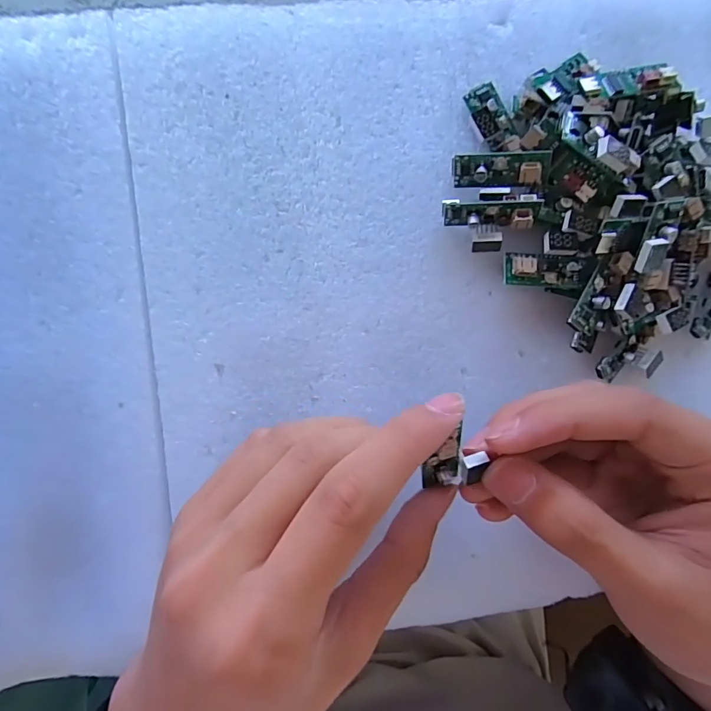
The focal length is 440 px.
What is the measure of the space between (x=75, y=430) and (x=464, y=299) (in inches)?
6.77

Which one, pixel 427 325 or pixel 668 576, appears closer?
pixel 668 576

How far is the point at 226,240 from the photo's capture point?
18.6cm

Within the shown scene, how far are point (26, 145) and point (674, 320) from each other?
0.275 meters

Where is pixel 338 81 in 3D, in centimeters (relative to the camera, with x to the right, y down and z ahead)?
(-0.7, -11.9, 19.3)

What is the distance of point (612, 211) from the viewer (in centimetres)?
18.3

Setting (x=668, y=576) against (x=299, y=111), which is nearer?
(x=668, y=576)

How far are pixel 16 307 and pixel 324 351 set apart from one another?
0.126m

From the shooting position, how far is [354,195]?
192 mm

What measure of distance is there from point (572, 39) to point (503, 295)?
0.126 metres

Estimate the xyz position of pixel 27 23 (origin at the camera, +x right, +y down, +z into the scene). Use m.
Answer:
(-0.135, -0.137, 0.183)

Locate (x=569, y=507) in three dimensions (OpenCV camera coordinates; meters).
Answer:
(0.066, 0.047, 0.136)

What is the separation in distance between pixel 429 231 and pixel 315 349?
7.2 cm

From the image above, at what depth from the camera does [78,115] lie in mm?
183

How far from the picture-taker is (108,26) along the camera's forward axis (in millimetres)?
182

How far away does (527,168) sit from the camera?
0.588 ft

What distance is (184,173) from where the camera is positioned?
0.185 m

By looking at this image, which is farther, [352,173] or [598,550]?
[352,173]

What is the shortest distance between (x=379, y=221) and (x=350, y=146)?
35 mm

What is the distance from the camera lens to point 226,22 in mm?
188

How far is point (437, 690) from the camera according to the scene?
0.267m
